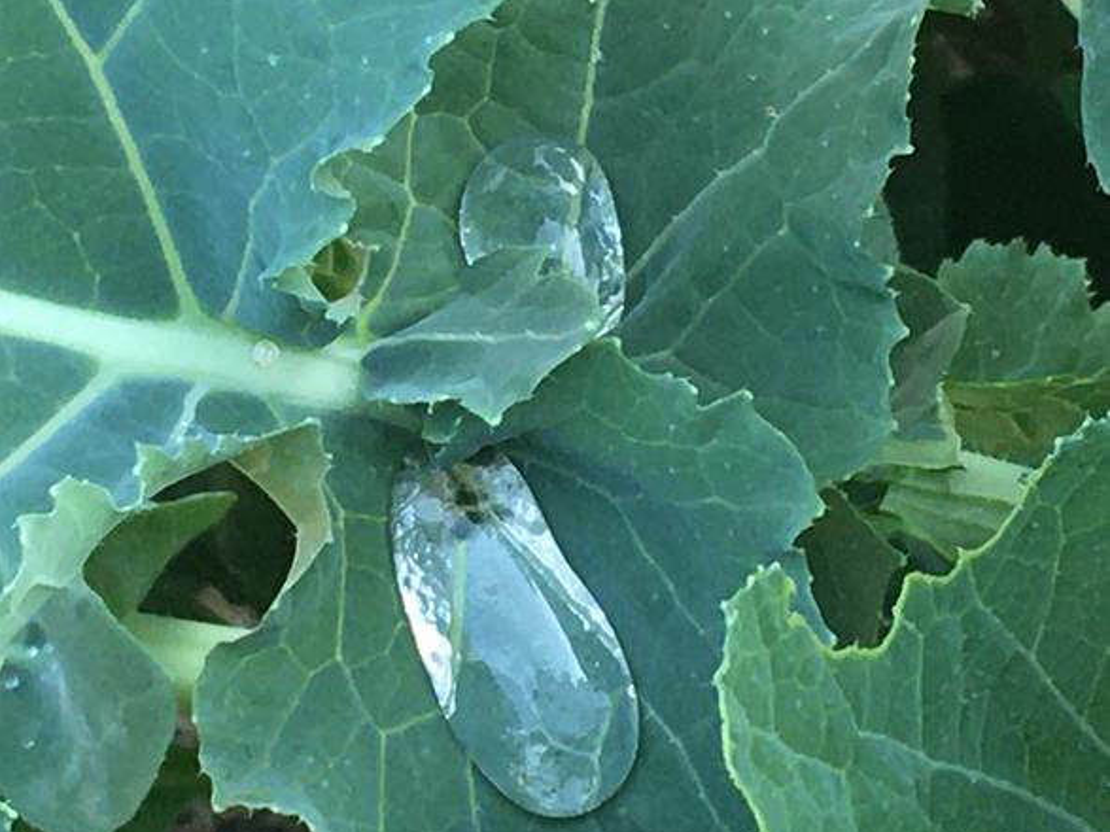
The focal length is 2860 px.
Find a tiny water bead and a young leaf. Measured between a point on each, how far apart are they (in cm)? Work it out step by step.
Tiny water bead: pixel (511, 636), depth ≈ 18.0 cm
Young leaf: pixel (486, 339), depth ≈ 17.5 cm
Gap in the image plane ≈ 1.9 cm
Depth gap = 18.0 − 17.5 = 0.5 cm
Total distance = √(gap in the image plane² + depth gap²) = √(1.9² + 0.5²) = 2.0 cm
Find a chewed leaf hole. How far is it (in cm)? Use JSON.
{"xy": [199, 553], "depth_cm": 22.3}
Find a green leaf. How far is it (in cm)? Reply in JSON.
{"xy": [394, 740], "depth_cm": 17.7}
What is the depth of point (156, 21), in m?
0.171
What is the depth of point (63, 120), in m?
0.173
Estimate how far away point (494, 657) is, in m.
0.179
